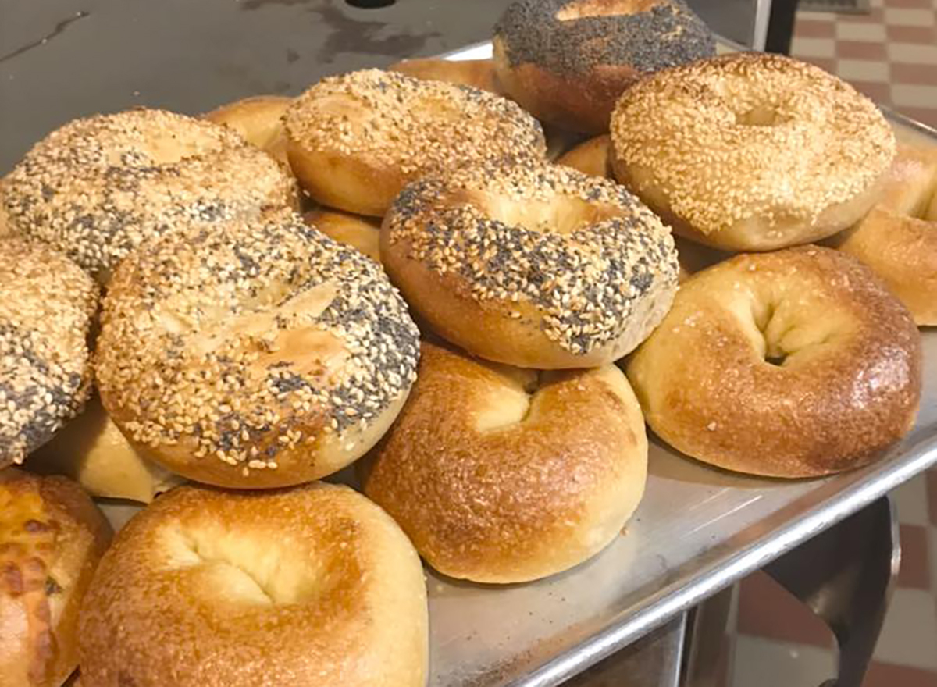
Operator: From this photo, how wide is the sesame seed bagel near 253,354?
Robot: 11.0 centimetres
